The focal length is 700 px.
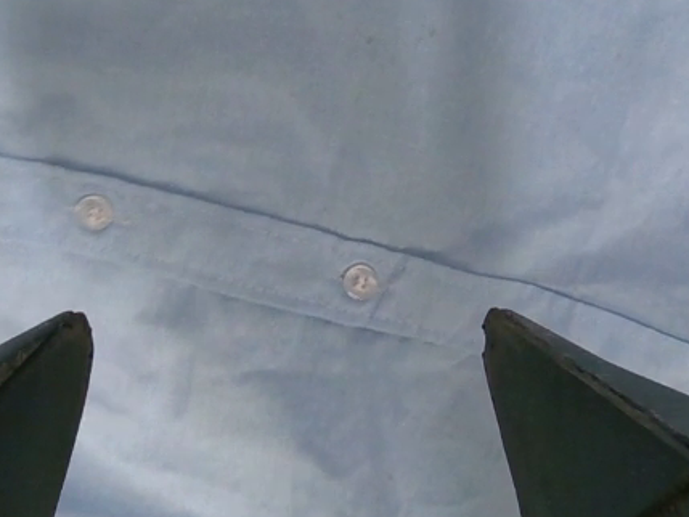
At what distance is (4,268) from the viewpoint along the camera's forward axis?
0.742ft

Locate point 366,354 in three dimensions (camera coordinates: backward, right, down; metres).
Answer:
(-0.247, 0.007, 0.033)

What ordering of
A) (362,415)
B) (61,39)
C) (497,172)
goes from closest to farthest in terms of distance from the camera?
(61,39)
(497,172)
(362,415)

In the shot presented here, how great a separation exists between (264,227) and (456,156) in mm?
66

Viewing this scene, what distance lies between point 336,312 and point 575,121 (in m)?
0.099

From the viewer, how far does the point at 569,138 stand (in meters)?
0.226

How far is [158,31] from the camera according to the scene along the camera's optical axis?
0.668 ft

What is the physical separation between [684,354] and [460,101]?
0.125 meters

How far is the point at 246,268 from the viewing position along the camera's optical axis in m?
0.232

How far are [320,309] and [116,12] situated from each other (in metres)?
0.115

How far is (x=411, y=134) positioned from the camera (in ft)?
0.726

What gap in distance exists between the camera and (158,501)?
263mm

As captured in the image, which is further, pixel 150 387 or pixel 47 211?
pixel 150 387

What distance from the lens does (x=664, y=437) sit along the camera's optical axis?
8.4cm

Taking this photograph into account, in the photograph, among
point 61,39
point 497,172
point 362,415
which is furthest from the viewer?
point 362,415

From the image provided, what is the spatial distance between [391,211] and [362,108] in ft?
0.115

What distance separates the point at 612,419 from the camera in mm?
93

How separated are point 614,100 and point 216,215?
131mm

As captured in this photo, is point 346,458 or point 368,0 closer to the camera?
point 368,0

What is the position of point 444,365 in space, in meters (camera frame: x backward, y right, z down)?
(-0.250, 0.034, 0.038)

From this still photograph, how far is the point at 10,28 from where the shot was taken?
19.9 centimetres

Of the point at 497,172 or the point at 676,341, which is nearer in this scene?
the point at 497,172

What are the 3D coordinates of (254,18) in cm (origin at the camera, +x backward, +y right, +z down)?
(-20.5, -2.7, -7.2)
